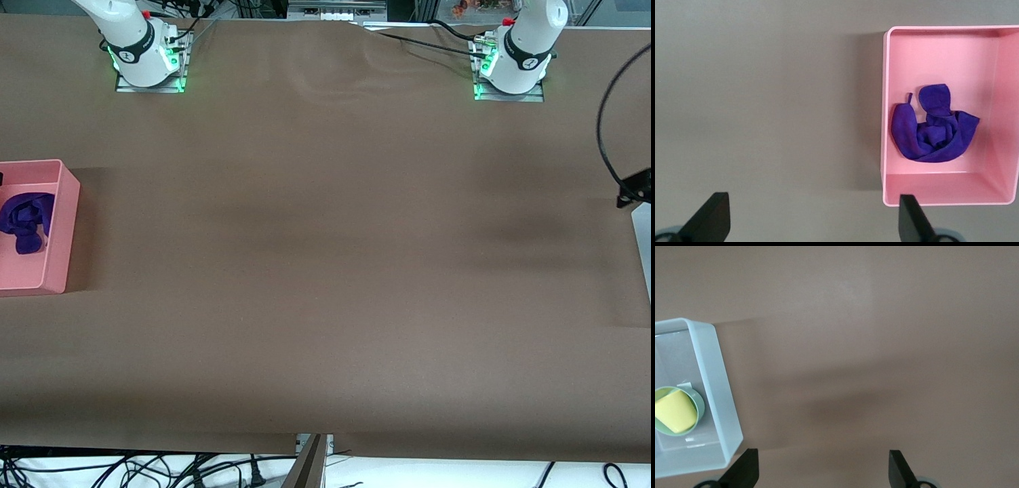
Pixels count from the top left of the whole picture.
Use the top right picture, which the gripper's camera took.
[request] Could you estimate how far the cloth at (933, 133) is from the fingertips of the gripper? I need it in m. Digits only.
[reply] 0.433
